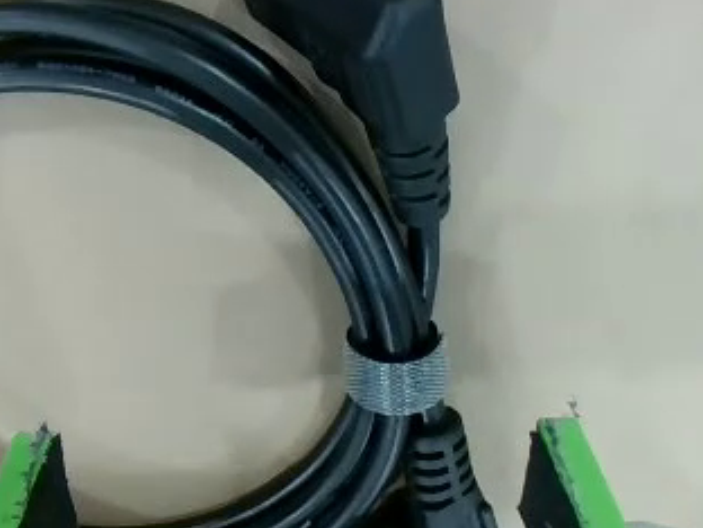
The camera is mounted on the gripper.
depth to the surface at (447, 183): 5.8 inches
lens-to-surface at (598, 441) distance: 7.4 inches
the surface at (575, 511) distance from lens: 4.6 inches
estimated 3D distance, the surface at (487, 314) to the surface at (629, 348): 1.4 inches
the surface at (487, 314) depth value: 6.9 inches
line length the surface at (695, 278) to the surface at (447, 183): 2.7 inches
